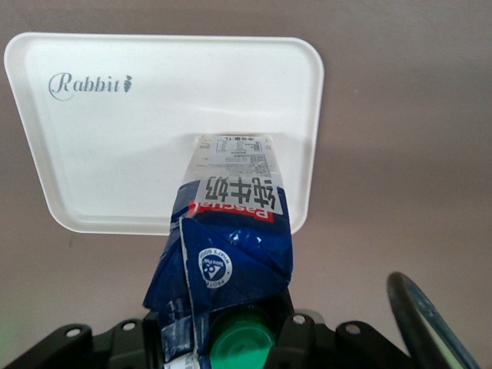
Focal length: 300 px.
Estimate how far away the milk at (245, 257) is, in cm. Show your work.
True span ~ 6.3 cm
Endpoints: (169, 234), (291, 272)
Span in pixels = sqrt((291 - 169)**2 + (272 - 234)**2) = 128 px
Distance from the camera = focal length * true span / span in pixels = 300 * 6.3 / 128 = 14.8 cm
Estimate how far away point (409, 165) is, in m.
0.334
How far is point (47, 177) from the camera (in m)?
0.330
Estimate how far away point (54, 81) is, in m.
0.292
